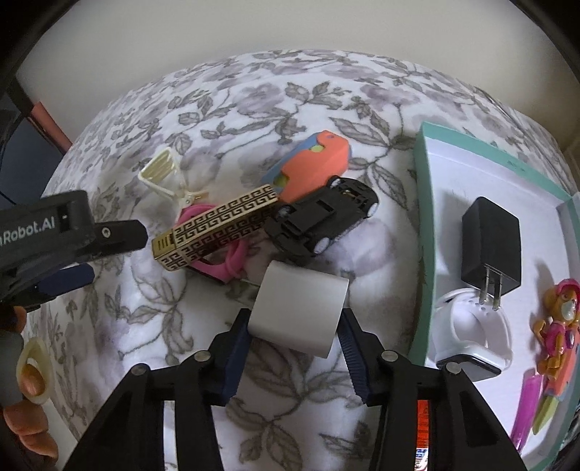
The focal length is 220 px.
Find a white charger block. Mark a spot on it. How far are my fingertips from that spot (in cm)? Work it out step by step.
Where the fingertips would meet: pixel (296, 316), depth ~ 12.9 cm
White charger block: pixel (299, 303), depth ~ 10.5 cm
Forward = object depth - fingertip depth = 10.5 - 12.9 = -2.4 cm
Right of the fingertips ~ 0.1 cm
Down from the fingertips ~ -1.4 cm
Total distance = sqrt(forward**2 + right**2 + down**2) = sqrt((-2.4)**2 + 0.1**2 + (-1.4)**2) = 2.8 cm
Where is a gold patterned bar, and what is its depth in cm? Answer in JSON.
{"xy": [200, 236], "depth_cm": 11.4}
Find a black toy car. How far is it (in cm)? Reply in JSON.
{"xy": [303, 228], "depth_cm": 11.5}
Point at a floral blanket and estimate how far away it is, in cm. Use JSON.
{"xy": [232, 115], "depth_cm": 20.9}
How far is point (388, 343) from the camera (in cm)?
11.5
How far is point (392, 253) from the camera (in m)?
0.13
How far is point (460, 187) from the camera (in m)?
0.14
